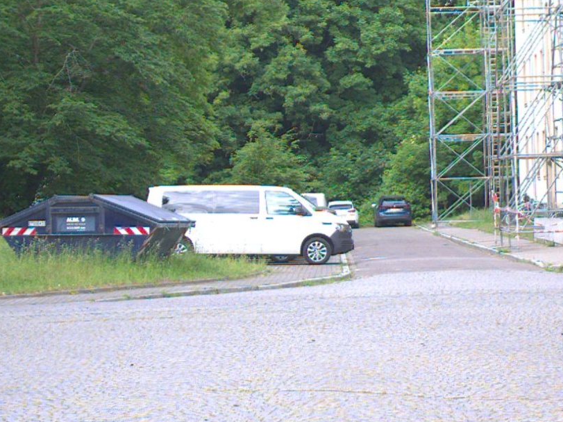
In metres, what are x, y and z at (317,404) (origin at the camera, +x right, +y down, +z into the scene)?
(0.27, 1.44, 17.77)

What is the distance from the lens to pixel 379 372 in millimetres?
20974

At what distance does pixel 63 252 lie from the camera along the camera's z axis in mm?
45207

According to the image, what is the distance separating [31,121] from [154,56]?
432 cm

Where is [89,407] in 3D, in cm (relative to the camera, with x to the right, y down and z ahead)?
(-147, 149, 1818)

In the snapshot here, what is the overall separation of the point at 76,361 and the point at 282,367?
270 cm

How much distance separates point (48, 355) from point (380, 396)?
7.69 metres

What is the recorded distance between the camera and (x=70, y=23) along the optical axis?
79.2 metres

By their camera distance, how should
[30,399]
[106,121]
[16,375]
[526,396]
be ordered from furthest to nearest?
1. [106,121]
2. [16,375]
3. [30,399]
4. [526,396]

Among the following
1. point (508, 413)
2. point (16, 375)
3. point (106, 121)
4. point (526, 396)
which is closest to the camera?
point (508, 413)

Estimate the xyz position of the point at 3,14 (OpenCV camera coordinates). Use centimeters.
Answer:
(-837, -587, 7196)

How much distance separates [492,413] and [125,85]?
63503 millimetres

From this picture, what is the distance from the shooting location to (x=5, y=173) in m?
77.0

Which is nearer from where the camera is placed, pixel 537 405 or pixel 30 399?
pixel 537 405

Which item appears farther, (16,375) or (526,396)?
(16,375)

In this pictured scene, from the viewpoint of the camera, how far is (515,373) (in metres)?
20.3

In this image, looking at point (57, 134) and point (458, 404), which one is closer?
point (458, 404)

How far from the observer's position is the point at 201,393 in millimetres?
19382

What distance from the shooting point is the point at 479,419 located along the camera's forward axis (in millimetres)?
16407

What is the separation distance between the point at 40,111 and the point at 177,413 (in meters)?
55.5

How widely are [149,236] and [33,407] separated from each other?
86.0ft

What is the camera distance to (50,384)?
68.6 ft

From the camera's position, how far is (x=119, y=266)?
43.8 meters
